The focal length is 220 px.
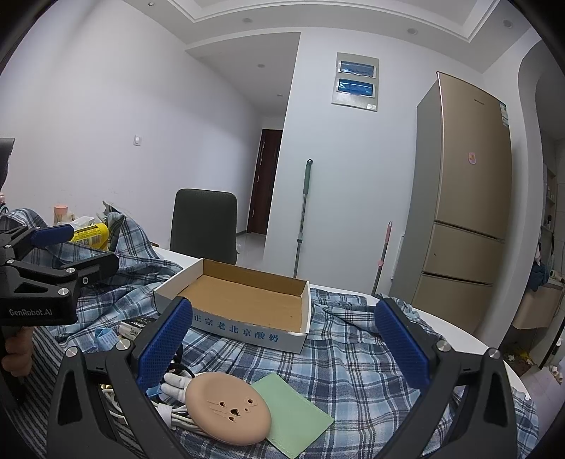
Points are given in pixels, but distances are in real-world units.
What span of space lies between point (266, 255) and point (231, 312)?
48.39 inches

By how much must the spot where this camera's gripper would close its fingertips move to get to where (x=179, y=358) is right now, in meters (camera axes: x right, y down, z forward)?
(-0.120, 0.107, 0.075)

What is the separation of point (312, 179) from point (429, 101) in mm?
951

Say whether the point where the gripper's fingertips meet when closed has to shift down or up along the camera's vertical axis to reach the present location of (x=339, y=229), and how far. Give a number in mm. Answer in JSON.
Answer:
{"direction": "up", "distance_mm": 81}

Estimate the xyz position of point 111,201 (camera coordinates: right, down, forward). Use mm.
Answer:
(-1418, -291, 1387)

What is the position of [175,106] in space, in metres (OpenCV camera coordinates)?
(-1.108, -1.357, 1.776)

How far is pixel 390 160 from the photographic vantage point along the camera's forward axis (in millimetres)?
1267

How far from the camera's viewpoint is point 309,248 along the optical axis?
1.498m

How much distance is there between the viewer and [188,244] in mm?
1139

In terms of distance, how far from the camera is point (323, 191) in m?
1.422

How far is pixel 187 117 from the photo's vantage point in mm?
2018

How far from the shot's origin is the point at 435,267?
83.9cm

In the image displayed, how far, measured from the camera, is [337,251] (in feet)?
4.766

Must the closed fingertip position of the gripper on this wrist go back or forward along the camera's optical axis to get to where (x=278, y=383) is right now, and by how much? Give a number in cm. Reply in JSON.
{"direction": "forward", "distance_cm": 7.8}

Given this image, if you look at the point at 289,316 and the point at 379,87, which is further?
the point at 379,87

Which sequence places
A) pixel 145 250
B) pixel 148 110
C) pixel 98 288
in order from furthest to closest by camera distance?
pixel 148 110
pixel 145 250
pixel 98 288

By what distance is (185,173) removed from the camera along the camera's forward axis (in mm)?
2307

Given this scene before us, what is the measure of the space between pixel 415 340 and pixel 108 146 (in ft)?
6.446

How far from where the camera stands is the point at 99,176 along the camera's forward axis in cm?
119.9

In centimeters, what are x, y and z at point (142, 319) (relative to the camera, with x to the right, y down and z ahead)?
(-18.6, 11.2, 23.3)

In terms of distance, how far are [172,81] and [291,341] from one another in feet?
7.984

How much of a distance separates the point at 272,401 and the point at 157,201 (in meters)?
2.250

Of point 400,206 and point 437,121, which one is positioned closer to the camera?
point 437,121

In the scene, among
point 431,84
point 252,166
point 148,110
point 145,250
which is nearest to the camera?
point 145,250

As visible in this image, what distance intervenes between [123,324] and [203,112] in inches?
107.95

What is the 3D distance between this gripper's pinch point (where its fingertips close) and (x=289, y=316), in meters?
0.267

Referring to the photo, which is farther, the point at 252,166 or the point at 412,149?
the point at 252,166
